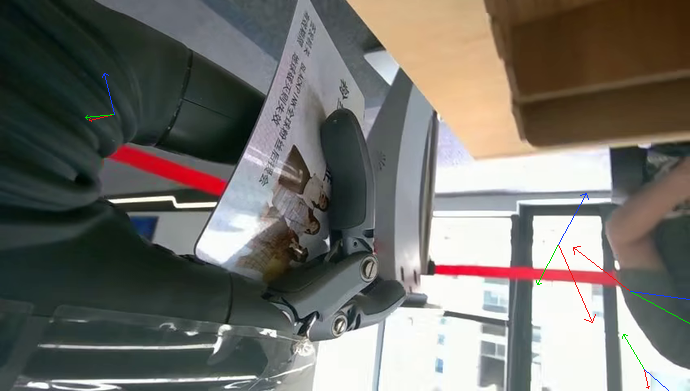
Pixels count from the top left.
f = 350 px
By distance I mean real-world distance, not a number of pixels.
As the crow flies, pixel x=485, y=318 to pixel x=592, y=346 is 849 millimetres.
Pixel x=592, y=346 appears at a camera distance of 2876 millimetres.
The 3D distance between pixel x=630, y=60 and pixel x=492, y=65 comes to 213 millimetres.
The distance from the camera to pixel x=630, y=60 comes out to 174 millimetres.
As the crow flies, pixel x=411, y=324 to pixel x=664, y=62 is 3842 millimetres.
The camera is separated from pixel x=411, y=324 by 3707 millimetres.
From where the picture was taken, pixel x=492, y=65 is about 372 millimetres away.
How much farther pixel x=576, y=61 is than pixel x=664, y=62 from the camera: 25 millimetres.
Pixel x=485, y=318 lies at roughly 3356 millimetres from the camera.
